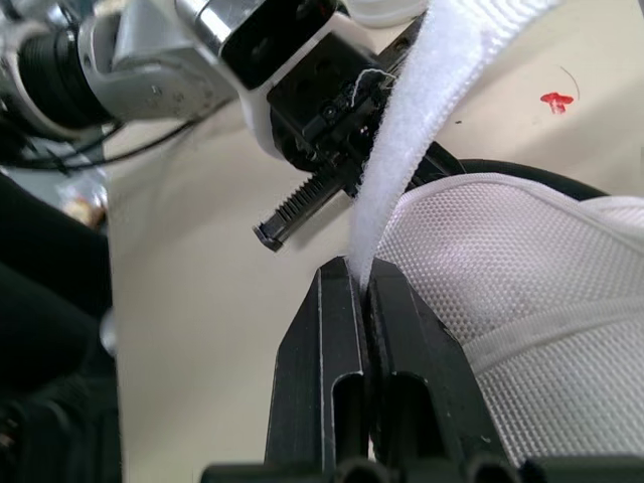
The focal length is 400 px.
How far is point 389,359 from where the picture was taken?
0.07 meters

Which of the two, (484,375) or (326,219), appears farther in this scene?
(326,219)

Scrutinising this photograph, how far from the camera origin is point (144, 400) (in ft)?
0.63

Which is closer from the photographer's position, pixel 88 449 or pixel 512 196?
pixel 512 196

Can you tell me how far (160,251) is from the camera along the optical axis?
24.0cm

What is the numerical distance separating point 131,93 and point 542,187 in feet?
0.65

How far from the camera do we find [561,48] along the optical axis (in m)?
0.19

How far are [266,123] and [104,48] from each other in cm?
11.9

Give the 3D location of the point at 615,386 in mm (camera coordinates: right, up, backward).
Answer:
(53, -26, -71)

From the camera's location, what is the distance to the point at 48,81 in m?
0.21

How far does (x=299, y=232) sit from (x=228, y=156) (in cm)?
9.1

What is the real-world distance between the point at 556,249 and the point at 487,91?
0.13 metres

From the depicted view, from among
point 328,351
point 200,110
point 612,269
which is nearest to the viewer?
point 328,351

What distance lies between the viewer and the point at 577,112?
0.17 metres

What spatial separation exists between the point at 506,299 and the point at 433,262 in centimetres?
2.0

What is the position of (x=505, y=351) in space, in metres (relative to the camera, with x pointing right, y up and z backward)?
(0.038, -0.022, -0.082)

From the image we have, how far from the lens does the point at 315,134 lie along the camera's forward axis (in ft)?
0.42

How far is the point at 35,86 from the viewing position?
0.683 ft

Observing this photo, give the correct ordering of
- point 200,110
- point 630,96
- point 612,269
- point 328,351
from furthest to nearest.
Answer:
point 200,110, point 630,96, point 612,269, point 328,351

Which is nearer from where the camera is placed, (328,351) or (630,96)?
(328,351)

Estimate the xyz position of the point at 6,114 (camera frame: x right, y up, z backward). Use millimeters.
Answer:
(-181, 75, -221)

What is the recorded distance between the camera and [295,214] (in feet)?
0.56

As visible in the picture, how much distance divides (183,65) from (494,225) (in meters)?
0.17
